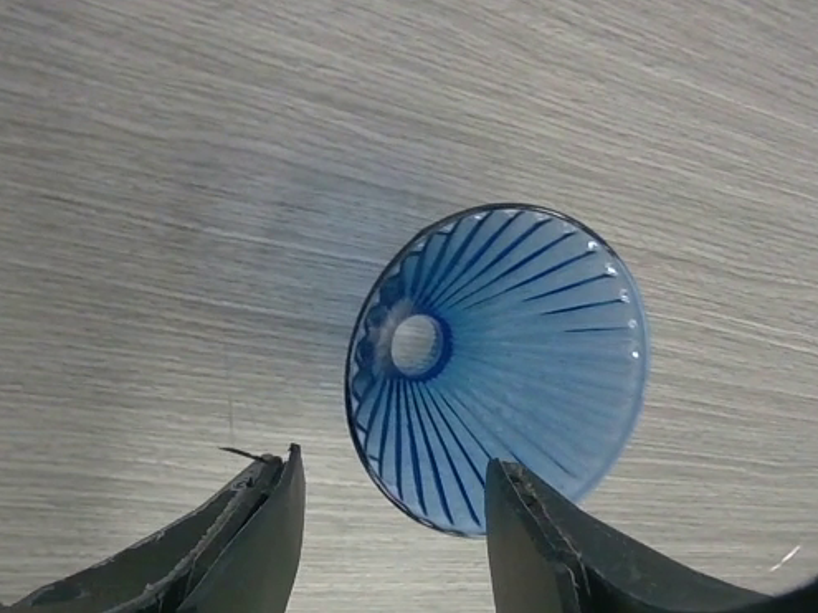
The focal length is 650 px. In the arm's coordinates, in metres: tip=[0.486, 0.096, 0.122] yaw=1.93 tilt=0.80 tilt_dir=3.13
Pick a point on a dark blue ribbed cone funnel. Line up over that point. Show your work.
Dark blue ribbed cone funnel: pixel (547, 374)
Spot straight below the gripper: (300, 406)
Gap right in the image ≈ 0.073 m
Gap up in the image ≈ 0.015 m
Image right, in the arm's axes = (cos(yaw), sin(yaw)) = (cos(1.93), sin(1.93)) = (-0.352, 0.936)
Image up, in the arm's axes = (-sin(yaw), cos(yaw)) = (-0.936, -0.352)
Move = gap right × image right + gap up × image up = 0.073 × (-0.352, 0.936) + 0.015 × (-0.936, -0.352) = (-0.040, 0.063) m
Target = tip + move = (0.486, 0.096) + (-0.040, 0.063) = (0.446, 0.159) m
Distance to move = √((-0.040)² + 0.063²) = 0.075 m
Lined up before moving (within 0.02 m)? 0.075 ≥ 0.02, so no
